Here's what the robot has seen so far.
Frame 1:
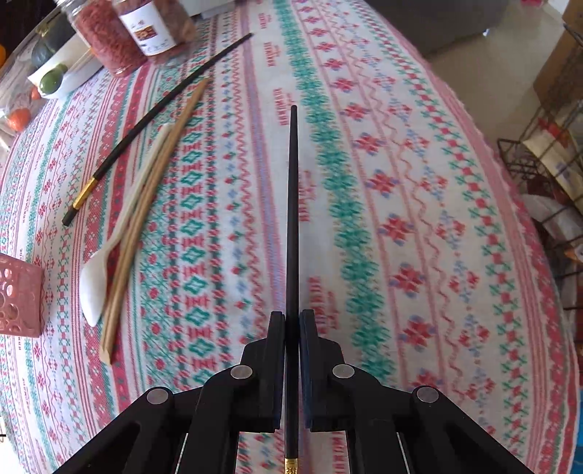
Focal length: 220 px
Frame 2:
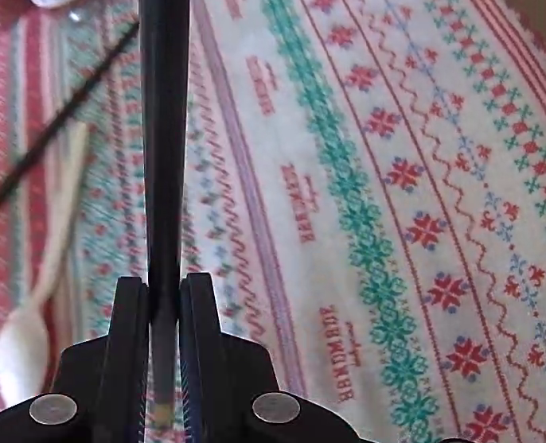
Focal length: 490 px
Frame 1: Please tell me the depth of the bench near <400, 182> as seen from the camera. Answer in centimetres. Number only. 14.6
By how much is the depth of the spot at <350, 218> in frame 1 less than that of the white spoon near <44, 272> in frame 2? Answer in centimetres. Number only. 14.0
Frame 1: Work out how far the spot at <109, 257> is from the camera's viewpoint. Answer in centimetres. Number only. 16.0
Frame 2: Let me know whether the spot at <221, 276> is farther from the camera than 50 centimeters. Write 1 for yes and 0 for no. 0
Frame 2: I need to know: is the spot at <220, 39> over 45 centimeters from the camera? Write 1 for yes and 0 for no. 0
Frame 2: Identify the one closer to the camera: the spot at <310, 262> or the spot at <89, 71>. spot at <310, 262>
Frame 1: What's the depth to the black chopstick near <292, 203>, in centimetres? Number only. 14.4
